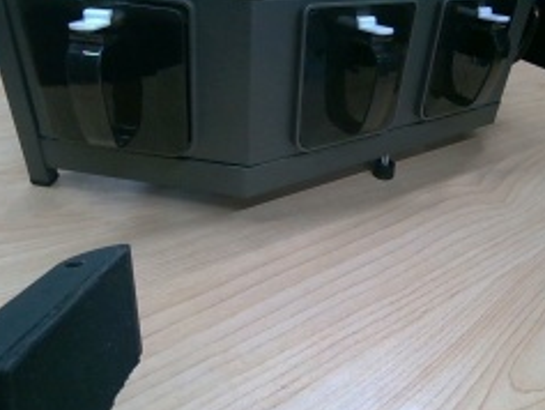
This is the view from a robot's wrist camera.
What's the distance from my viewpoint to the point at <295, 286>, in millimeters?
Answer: Roughly 275 millimeters.
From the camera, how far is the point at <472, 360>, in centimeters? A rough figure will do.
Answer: Roughly 24 centimeters.
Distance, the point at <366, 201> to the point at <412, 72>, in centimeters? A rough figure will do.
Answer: Roughly 9 centimeters.
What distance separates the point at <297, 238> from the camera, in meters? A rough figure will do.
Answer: Roughly 0.31 meters.
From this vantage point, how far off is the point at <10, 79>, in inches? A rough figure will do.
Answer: Roughly 12 inches.
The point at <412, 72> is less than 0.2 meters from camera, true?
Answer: No.
